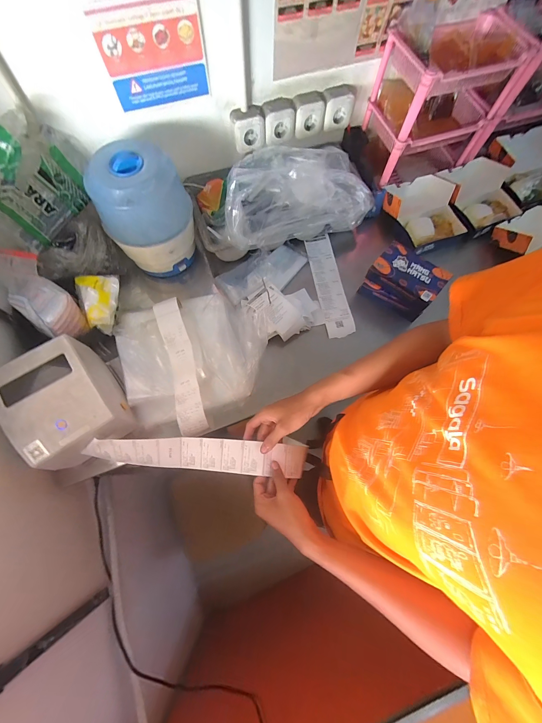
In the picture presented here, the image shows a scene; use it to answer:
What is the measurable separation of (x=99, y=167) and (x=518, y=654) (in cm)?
92.2

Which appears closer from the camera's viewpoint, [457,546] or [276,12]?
[457,546]

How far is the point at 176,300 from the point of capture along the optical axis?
2.394 feet

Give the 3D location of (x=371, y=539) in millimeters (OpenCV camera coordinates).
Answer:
(146, 260, 398)

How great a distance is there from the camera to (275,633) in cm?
92.4

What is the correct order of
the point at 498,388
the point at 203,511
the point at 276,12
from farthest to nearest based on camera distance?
the point at 203,511 → the point at 276,12 → the point at 498,388

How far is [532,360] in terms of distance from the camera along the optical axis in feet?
0.759

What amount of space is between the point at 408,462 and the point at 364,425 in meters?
0.124

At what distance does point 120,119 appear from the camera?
0.694 m

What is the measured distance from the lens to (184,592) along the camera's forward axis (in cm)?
100.7

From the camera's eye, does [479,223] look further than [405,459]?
Yes

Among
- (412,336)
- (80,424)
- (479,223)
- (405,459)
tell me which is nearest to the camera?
(405,459)

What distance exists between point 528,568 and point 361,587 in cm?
28.1

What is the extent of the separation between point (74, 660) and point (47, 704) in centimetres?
7.9

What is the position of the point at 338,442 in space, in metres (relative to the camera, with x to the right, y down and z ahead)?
(0.115, 0.139, 0.470)

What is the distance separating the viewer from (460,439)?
258 millimetres

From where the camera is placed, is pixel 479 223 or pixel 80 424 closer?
pixel 80 424

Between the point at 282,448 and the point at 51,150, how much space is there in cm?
84.5

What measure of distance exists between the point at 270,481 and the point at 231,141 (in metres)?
0.907

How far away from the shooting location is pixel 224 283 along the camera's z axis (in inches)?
32.62

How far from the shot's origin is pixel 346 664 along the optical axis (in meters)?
0.863

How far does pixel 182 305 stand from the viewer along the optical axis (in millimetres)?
770

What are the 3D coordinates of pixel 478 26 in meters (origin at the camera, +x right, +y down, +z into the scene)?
(0.556, -0.896, 0.781)
